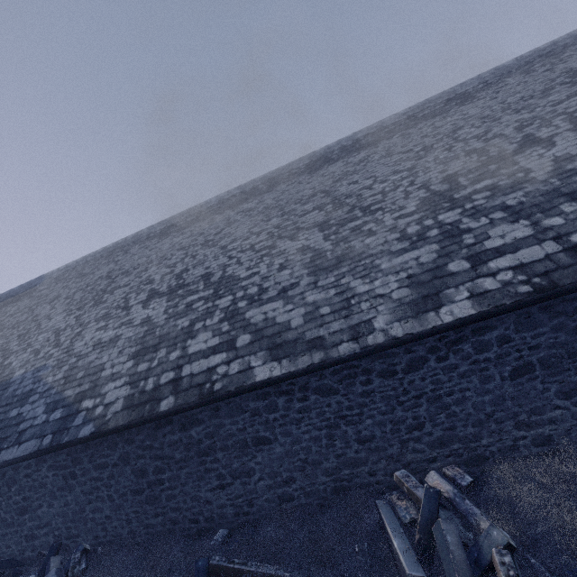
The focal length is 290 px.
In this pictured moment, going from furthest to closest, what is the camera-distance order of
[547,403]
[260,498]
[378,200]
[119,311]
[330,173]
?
[330,173] → [119,311] → [378,200] → [260,498] → [547,403]

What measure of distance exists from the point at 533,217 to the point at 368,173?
481 centimetres

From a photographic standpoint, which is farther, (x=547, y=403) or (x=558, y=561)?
(x=547, y=403)

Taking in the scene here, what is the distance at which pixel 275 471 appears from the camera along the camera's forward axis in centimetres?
559

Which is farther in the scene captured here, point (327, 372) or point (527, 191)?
point (527, 191)

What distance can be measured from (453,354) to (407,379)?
34.2 inches

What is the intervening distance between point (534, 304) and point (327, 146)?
923 cm

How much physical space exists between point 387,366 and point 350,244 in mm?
3122

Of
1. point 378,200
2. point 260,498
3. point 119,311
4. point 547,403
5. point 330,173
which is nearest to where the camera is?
point 547,403

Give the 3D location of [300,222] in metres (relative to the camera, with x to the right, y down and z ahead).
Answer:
(0.37, -2.00, 8.70)

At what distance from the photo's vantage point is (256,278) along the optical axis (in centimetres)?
755

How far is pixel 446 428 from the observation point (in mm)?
4988

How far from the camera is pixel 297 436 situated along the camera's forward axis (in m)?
5.48

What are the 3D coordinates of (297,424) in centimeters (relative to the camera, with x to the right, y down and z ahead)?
(18, 257, 546)

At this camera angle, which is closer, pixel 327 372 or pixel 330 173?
pixel 327 372

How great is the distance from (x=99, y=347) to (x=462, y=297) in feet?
29.3

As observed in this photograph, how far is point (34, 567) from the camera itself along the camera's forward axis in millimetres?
6453

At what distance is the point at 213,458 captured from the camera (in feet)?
19.1

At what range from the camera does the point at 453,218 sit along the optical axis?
621cm

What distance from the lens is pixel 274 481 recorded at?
5609 mm

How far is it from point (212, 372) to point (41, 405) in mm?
5114

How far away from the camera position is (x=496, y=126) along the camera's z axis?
7969 mm

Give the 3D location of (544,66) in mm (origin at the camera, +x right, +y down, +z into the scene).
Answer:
(8175, -7083, 9195)
